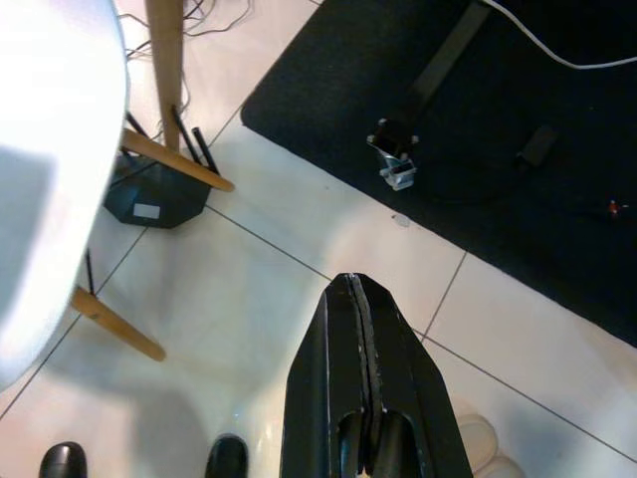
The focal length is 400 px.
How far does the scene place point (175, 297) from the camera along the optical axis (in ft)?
2.739

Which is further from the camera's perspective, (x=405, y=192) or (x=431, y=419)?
(x=405, y=192)

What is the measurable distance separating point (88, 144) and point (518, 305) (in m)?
0.828

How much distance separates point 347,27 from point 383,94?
20.4 centimetres

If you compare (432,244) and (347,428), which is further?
(432,244)

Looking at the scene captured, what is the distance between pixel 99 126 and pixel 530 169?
0.861m

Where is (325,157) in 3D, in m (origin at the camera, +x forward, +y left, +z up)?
(0.913, -0.017, 0.177)

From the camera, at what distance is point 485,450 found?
756 millimetres

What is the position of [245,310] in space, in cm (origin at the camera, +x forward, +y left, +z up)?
(82.9, 14.9, -15.1)

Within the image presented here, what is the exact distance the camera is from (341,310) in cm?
8.8

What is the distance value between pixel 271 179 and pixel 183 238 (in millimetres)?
228

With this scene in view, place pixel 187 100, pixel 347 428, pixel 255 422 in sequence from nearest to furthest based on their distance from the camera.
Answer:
1. pixel 347 428
2. pixel 255 422
3. pixel 187 100

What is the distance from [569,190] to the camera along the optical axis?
0.892 metres

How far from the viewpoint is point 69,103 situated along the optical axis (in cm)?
38.3

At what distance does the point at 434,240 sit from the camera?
87.7 cm

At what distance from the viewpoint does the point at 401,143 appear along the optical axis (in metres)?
0.803

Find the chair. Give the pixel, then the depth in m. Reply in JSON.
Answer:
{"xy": [49, 150], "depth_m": 0.386}

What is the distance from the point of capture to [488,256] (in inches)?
34.12
